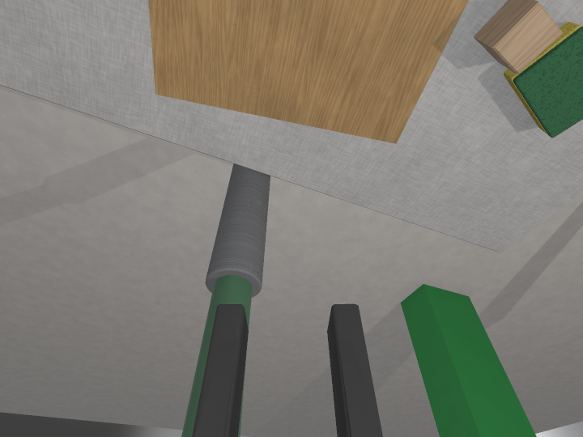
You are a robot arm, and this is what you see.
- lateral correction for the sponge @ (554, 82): right
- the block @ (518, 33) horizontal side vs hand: right
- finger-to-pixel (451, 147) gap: 0.317m
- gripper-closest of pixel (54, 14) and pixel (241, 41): pixel (241, 41)
